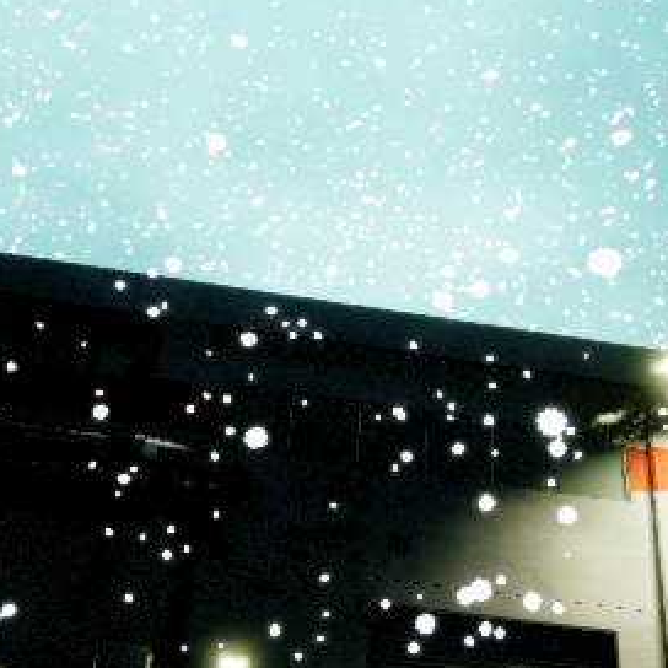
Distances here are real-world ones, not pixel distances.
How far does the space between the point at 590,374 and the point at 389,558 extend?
6.40 m

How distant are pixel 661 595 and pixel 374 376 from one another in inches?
294

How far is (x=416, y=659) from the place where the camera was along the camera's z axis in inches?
596

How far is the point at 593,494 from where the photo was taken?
17.1m

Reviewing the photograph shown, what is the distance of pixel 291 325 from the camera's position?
57.4ft

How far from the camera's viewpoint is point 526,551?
52.9 feet

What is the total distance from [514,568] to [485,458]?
242 centimetres

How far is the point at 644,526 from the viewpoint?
16737 mm

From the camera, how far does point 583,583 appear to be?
1598cm

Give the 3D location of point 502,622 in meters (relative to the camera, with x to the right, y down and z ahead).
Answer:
(3.40, 5.88, 15.62)

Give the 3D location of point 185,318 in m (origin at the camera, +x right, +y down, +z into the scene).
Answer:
(-3.24, -0.27, 17.22)

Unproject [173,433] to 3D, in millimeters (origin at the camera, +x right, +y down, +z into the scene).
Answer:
(-3284, 2117, 16023)

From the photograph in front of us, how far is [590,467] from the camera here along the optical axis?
1734 centimetres

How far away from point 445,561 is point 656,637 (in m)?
4.51

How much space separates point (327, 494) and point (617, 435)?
677 centimetres

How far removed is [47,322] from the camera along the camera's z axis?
668 inches

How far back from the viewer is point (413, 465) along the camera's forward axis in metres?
16.8
